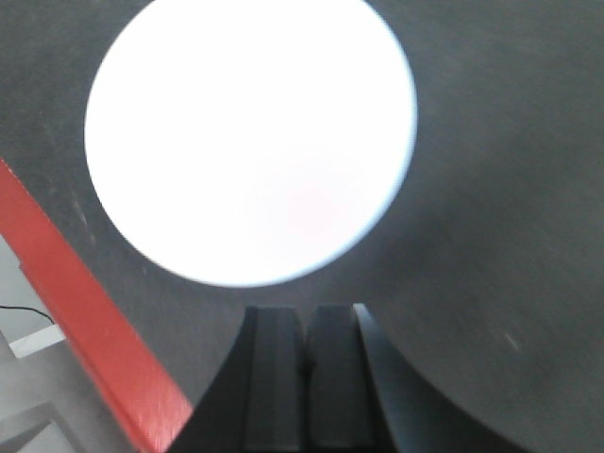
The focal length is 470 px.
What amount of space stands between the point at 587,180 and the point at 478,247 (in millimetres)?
68

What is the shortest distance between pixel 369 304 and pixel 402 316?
1.8 cm

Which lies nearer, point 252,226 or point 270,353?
point 270,353

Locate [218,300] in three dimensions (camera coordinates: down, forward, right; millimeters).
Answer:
(50, 261, -46)

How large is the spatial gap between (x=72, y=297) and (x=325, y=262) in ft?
0.502

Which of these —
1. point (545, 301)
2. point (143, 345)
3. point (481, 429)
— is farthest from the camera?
point (143, 345)

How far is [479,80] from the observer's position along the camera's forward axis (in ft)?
0.887

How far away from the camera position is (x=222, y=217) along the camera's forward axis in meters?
0.263

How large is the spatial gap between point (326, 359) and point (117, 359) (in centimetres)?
21.4

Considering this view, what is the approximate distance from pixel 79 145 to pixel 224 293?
141 millimetres

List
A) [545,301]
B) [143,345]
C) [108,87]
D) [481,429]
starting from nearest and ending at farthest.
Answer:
1. [481,429]
2. [545,301]
3. [143,345]
4. [108,87]

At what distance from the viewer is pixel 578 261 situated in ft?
0.792

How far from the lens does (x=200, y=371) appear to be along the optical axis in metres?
0.256

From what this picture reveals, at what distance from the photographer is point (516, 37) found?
0.898 ft

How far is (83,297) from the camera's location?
278 mm

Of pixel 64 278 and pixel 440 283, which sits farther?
pixel 64 278

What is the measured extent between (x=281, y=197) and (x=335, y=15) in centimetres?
11.7

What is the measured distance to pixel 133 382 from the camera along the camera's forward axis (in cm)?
26.1

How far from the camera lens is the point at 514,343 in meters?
0.236

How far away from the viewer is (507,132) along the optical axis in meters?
0.261

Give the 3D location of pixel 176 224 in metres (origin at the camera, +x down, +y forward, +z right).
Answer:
(0.007, 0.265, -0.070)

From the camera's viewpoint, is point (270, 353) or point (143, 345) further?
point (143, 345)

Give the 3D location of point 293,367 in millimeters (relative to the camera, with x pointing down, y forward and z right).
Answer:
(28, 84, -1)
